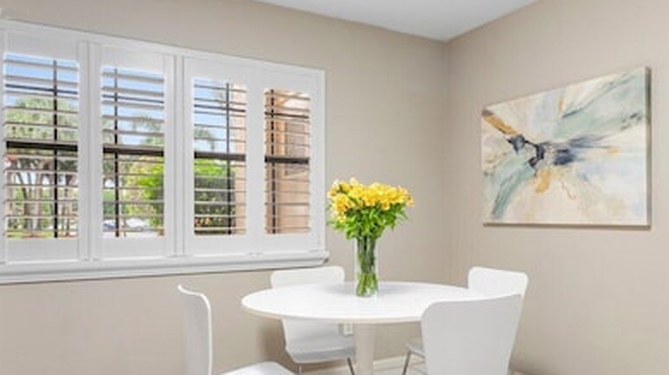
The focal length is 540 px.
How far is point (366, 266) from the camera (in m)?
2.49
